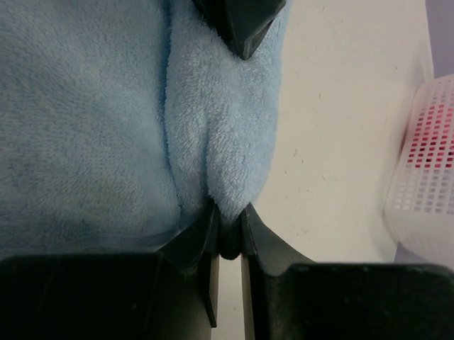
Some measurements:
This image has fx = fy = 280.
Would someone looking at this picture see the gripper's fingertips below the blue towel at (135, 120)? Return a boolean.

True

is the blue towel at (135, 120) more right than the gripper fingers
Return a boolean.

False

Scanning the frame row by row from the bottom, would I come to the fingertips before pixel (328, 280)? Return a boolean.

False

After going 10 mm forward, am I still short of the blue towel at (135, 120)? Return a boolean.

True

